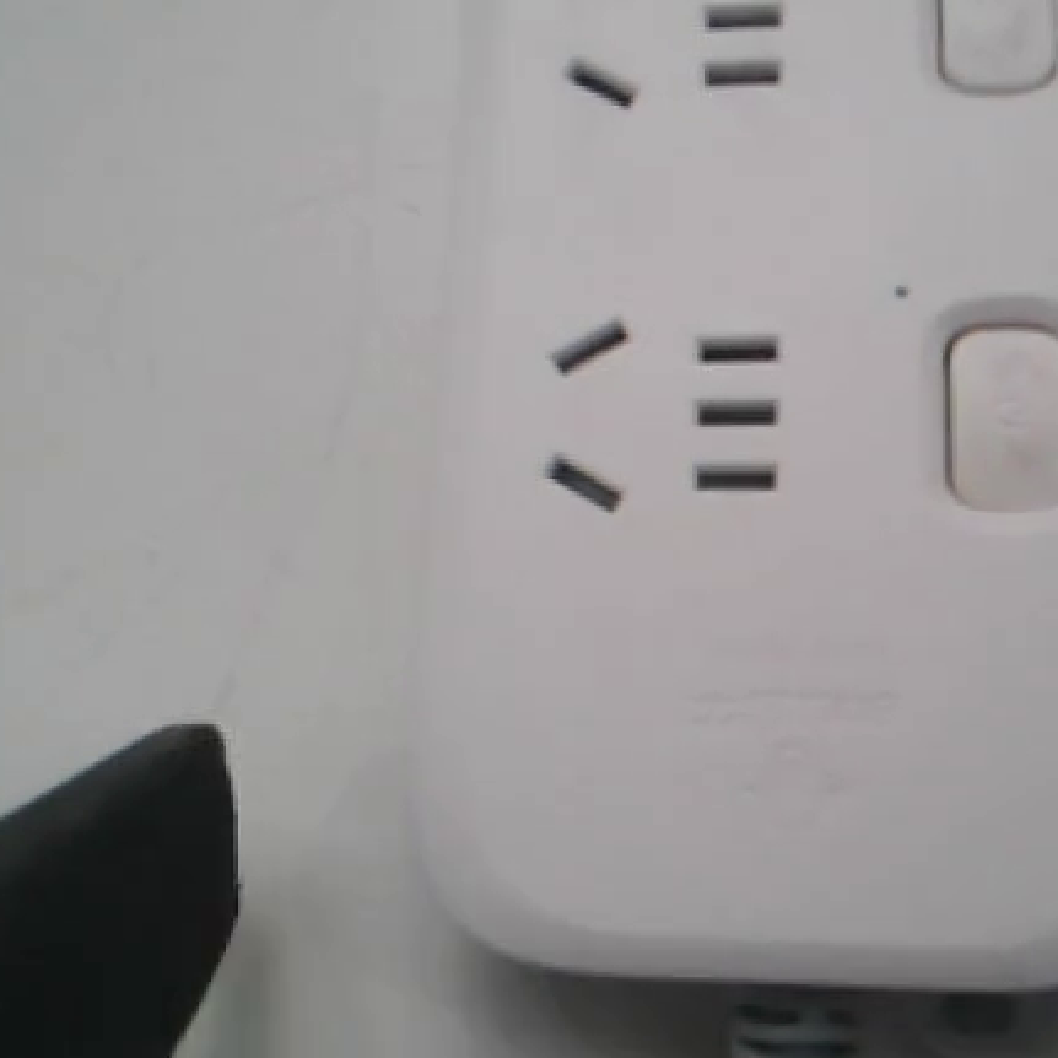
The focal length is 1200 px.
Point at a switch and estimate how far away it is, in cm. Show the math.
Position in the image: (1010, 374)
Edge pixels: (1011, 330), (1011, 511)
Span in the image = 511 - 330 = 181 px
Actual span: about 1.7 cm
Depth = focal length * actual span / span in the image = 1200 * 1.7 / 181 = 11.3 cm
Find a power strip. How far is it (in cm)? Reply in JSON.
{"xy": [813, 688], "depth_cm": 10.7}
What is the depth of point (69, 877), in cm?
9.4
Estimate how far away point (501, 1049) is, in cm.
13.1
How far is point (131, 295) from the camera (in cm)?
15.4
